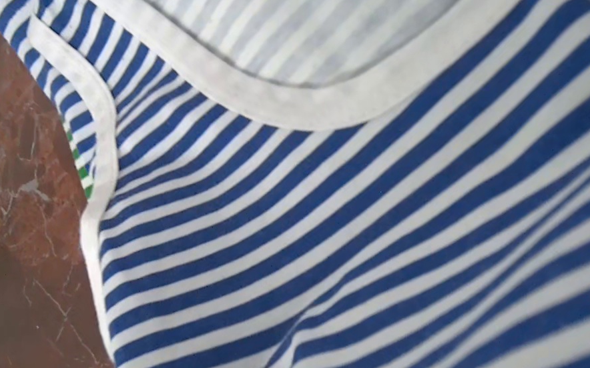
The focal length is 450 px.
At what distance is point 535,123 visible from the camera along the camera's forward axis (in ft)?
0.367

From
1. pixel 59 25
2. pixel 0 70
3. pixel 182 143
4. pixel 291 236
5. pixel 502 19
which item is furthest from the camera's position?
pixel 0 70

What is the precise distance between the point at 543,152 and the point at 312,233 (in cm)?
6.2

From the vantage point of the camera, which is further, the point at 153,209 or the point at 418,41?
the point at 153,209

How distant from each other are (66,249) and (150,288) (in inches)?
5.03

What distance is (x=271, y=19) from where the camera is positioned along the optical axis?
0.485 feet

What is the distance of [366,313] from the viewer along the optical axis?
0.388 feet

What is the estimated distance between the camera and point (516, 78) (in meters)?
0.115

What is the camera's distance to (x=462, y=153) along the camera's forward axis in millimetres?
119

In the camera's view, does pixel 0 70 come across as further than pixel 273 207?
Yes

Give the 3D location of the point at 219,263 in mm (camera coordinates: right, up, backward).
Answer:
(-25, -24, -141)

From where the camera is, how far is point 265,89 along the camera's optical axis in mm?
148

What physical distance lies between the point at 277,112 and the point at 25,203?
0.620ft

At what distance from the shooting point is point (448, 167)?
4.74 inches

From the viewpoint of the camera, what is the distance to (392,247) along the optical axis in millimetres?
123

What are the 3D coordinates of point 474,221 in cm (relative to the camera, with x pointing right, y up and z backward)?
(4.4, -0.9, -11.5)

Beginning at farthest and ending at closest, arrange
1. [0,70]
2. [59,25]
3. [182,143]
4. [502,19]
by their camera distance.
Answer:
1. [0,70]
2. [59,25]
3. [182,143]
4. [502,19]

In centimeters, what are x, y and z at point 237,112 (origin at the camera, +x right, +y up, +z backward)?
(-2.0, 2.2, -15.3)

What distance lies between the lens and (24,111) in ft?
0.820

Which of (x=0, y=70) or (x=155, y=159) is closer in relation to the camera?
(x=155, y=159)

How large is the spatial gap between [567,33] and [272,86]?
7.8 cm

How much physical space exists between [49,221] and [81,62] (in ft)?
0.326

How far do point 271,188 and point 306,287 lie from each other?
32 mm
